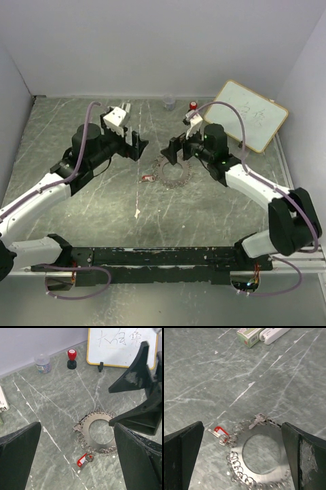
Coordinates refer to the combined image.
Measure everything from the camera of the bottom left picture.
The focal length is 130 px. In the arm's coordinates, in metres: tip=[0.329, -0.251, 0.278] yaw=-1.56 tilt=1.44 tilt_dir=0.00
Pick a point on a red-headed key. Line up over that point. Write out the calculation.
Red-headed key: at (83, 460)
Where the gripper would land: (74, 466)
Gap right in the picture ≈ 0.026 m
Gap up in the picture ≈ 0.017 m
Picture right, in the arm's axes = (cos(yaw), sin(yaw)) = (cos(-1.56), sin(-1.56)) = (0.011, -1.000)
Picture up, in the arm's axes = (-sin(yaw), cos(yaw)) = (1.000, 0.011)
Move = gap right × picture right + gap up × picture up = 0.026 × (0.011, -1.000) + 0.017 × (1.000, 0.011) = (0.017, -0.026) m
Target = tip + move = (0.329, -0.251) + (0.017, -0.026) = (0.346, -0.277) m
Length of the move = √(0.017² + (-0.026)²) = 0.031 m
Lined up before moving (within 0.02 m)? 0.031 ≥ 0.02, so no
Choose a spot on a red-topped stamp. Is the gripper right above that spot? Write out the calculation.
Red-topped stamp: at (72, 359)
Where the gripper would land: (74, 466)
Gap right in the picture ≈ -0.029 m
Gap up in the picture ≈ 0.388 m
Picture right, in the arm's axes = (cos(yaw), sin(yaw)) = (cos(-1.56), sin(-1.56)) = (0.011, -1.000)
Picture up, in the arm's axes = (-sin(yaw), cos(yaw)) = (1.000, 0.011)
Move = gap right × picture right + gap up × picture up = -0.029 × (0.011, -1.000) + 0.388 × (1.000, 0.011) = (0.388, 0.033) m
Target = tip + move = (0.329, -0.251) + (0.388, 0.033) = (0.717, -0.218) m
Length of the move = √(0.388² + 0.033²) = 0.389 m
Lined up (within 0.02 m)? 0.389 ≥ 0.02, so no
